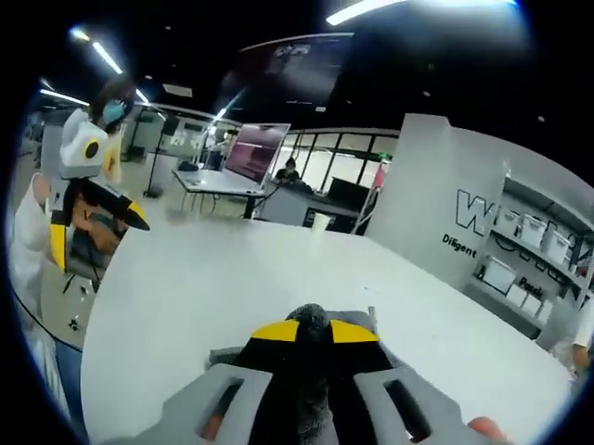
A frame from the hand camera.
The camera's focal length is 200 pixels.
Question: Estimate the distance between the camera and the surface at (x=316, y=196). Roughly is fine. Say it as you would aloud.
Answer: Three hundred one centimetres

Question: Give the depth of the surface at (x=265, y=213) relative to the camera. Roughly is fine. Say it as you would aloud.
Answer: Two hundred eighty-one centimetres

Question: Depth check: which is nearer the camera, the surface at (x=280, y=257) or the surface at (x=306, y=221)?
Answer: The surface at (x=280, y=257)

Question: The surface at (x=265, y=213) from the surface at (x=316, y=198), distance? Roughly is fine. Say it as you would aloud.
Answer: Seventy-six centimetres

Question: Guess how far the surface at (x=226, y=296) is from the lens. Roughly is fine. Say it as you would aloud.
Answer: Thirty centimetres

Question: Looking at this photo, would you say the surface at (x=316, y=198) is nearer to the camera than the surface at (x=225, y=250)? (yes/no)
Answer: No

